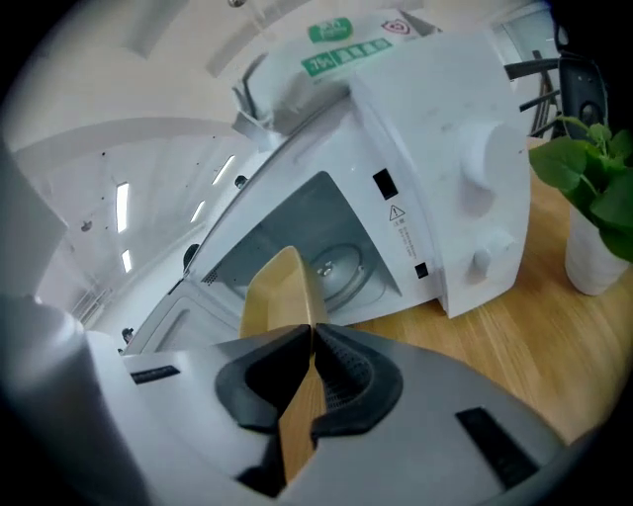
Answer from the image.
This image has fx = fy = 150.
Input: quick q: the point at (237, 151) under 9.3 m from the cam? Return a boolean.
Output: true
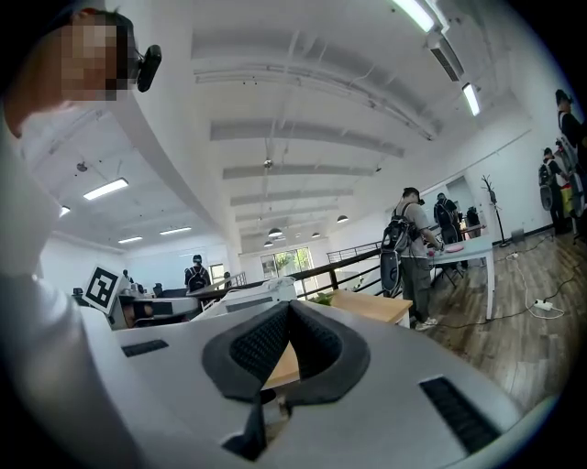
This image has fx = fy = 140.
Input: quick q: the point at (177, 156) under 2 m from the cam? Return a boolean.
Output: true
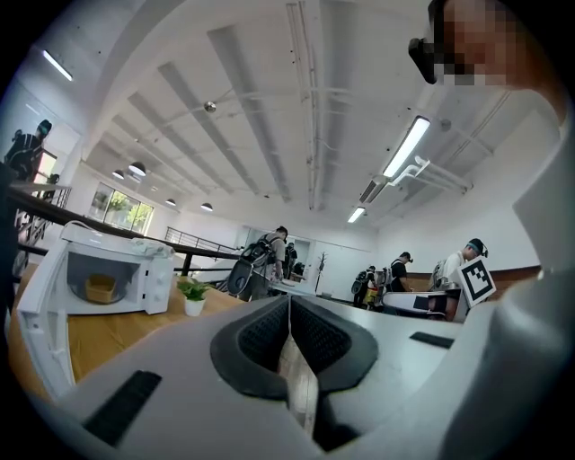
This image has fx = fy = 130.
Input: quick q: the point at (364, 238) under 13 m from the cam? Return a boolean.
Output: true
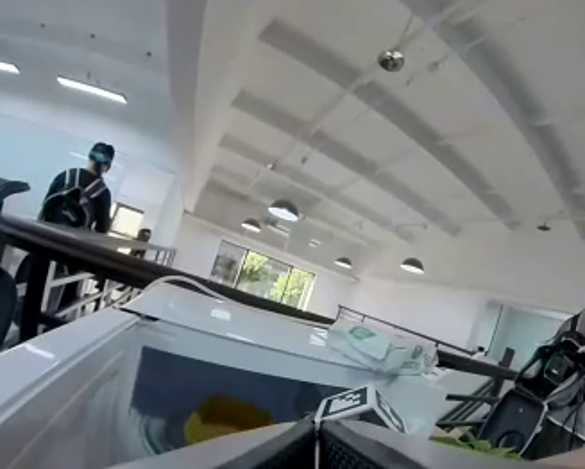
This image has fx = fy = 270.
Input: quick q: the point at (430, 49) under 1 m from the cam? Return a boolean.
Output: false
